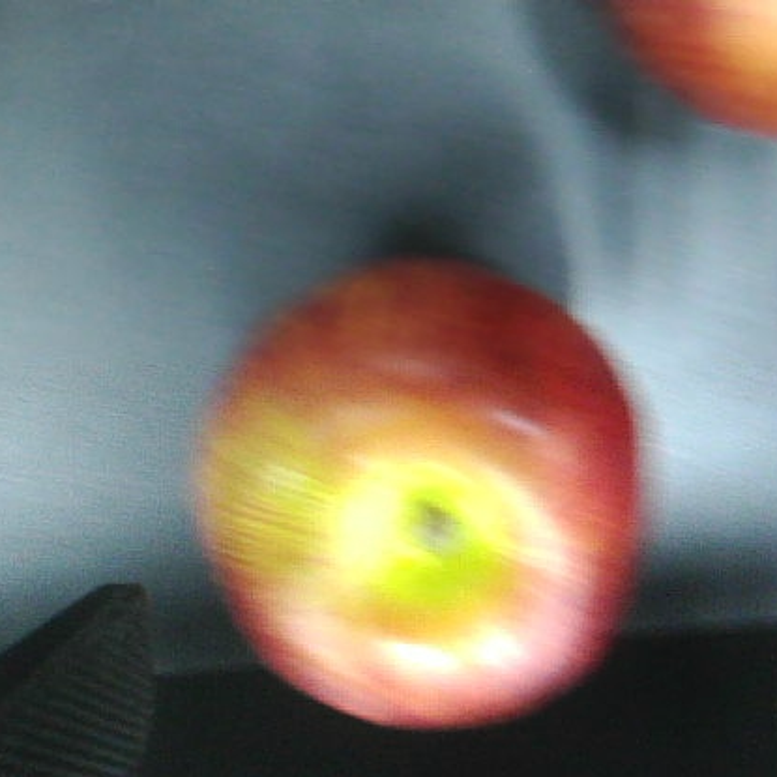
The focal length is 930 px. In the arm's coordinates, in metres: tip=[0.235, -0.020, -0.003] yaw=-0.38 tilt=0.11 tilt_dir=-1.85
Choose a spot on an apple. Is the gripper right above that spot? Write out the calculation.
Apple: pixel (420, 463)
Where the gripper would land: (470, 593)
Error right in the picture: about -0.007 m
Error up in the picture: about 0.019 m
Picture right, in the arm's axes = (cos(yaw), sin(yaw)) = (cos(-0.38), sin(-0.38)) = (0.929, -0.371)
Picture up, in the arm's axes = (-sin(yaw), cos(yaw)) = (0.371, 0.929)
Move = error right * picture right + error up * picture up = -0.007 * (0.929, -0.371) + 0.019 * (0.371, 0.929) = (0.001, 0.020) m
Target = tip + move = (0.235, -0.020) + (0.001, 0.020) = (0.236, 0.000) m
Length of the move = sqrt(0.001^2 + 0.020^2) = 0.02002 m
Lined up (within 0.02 m)? 0.02002 >= 0.02, so no
